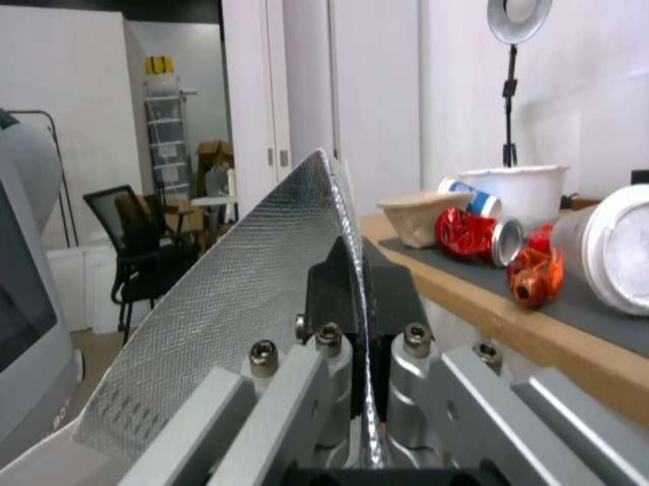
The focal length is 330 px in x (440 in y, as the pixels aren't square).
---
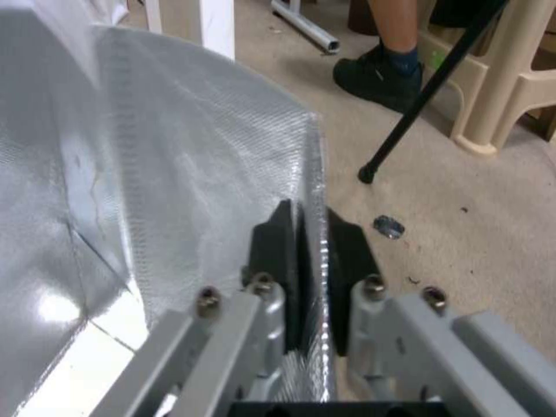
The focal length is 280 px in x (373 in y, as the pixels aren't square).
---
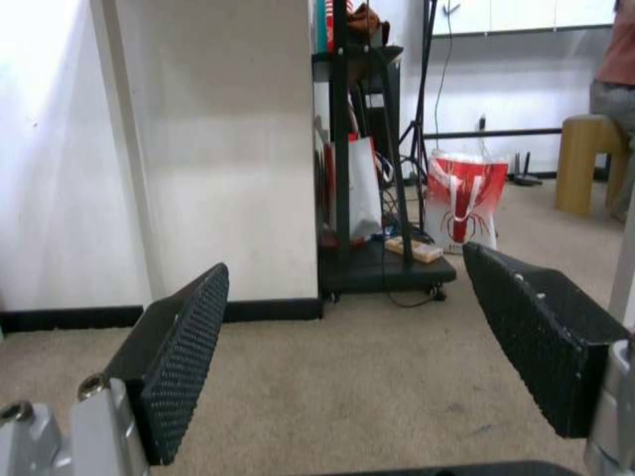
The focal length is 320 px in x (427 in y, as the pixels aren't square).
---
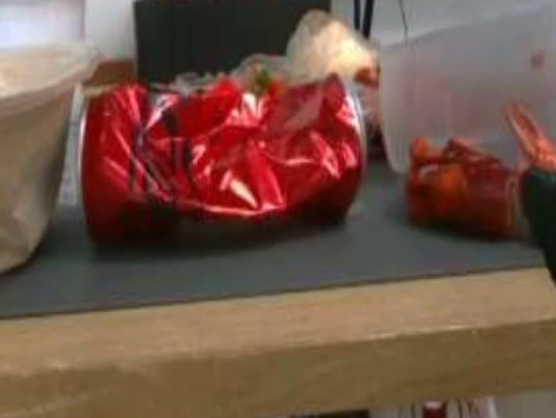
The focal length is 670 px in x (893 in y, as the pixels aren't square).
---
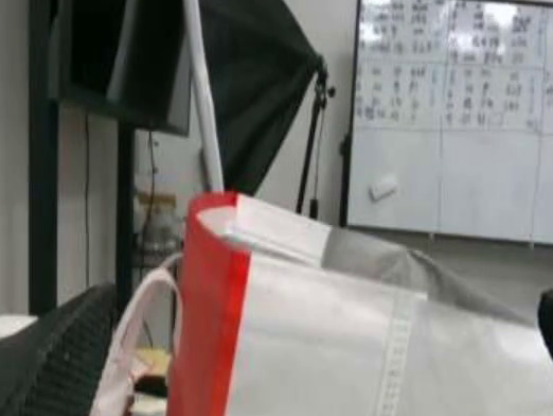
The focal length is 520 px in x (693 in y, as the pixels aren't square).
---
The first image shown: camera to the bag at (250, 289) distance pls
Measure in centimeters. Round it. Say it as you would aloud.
Seventeen centimetres.
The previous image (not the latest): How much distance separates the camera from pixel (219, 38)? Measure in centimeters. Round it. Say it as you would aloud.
Seventy-seven centimetres.
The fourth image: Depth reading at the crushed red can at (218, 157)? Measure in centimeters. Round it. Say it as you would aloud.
Thirty-two centimetres.
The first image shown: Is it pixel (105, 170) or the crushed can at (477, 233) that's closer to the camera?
The crushed can at (477, 233).
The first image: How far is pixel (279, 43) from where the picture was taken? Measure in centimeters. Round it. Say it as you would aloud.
One hundred eighteen centimetres.
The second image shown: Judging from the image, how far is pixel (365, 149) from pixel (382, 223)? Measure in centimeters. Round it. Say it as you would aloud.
Twenty-one centimetres.
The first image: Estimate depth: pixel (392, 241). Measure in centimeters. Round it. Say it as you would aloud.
Sixty-eight centimetres.
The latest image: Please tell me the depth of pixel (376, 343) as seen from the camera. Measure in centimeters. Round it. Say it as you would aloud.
Twenty-three centimetres.
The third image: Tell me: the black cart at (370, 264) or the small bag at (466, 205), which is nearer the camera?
The black cart.
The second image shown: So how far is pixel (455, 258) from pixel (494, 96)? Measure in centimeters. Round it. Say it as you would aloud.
Forty centimetres.
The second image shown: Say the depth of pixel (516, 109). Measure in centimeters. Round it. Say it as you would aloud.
Seventy centimetres.
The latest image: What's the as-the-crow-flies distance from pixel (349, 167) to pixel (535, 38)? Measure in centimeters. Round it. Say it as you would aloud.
One hundred centimetres.
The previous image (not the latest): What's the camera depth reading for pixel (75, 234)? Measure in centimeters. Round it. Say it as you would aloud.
Thirty-three centimetres.
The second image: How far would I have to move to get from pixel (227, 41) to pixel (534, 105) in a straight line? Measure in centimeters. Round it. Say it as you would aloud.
Eighty-three centimetres.
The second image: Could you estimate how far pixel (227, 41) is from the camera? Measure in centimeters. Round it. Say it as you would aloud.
Twenty-five centimetres.
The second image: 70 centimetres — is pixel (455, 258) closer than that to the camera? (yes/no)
Yes.
